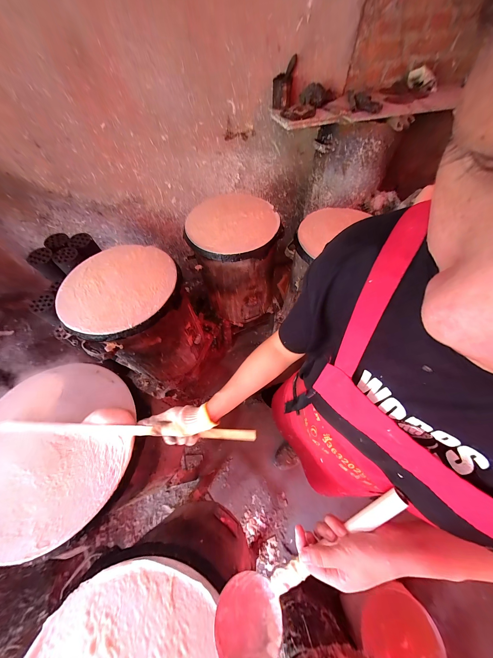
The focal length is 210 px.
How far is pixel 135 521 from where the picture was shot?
1104mm

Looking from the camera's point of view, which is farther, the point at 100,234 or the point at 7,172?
the point at 100,234

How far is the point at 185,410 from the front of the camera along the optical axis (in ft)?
1.505

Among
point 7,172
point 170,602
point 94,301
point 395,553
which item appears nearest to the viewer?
point 395,553

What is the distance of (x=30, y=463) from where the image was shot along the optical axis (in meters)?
0.462

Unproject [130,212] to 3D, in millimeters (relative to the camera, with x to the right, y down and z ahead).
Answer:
(-704, -706, 1308)

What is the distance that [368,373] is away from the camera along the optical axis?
0.253m

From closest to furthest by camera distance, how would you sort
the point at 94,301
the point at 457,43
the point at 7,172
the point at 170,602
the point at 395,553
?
the point at 395,553 < the point at 170,602 < the point at 94,301 < the point at 7,172 < the point at 457,43

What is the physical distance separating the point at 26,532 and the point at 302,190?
6.442 feet

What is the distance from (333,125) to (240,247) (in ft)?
2.524

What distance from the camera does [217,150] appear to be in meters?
1.168

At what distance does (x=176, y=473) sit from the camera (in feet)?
2.880

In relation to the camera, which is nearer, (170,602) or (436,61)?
(170,602)

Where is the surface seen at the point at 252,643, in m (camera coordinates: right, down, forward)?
(0.008, 0.438, 0.300)

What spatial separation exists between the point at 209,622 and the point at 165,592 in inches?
3.34

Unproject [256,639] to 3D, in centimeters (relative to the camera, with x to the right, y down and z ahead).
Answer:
(1.5, 43.8, 30.3)

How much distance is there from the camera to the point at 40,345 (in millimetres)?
1541

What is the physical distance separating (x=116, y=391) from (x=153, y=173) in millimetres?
1174

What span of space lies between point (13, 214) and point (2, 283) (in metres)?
0.659

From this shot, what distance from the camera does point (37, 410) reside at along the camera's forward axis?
0.514 metres

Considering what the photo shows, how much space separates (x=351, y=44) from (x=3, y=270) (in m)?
2.480

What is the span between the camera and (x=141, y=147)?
1.018 meters
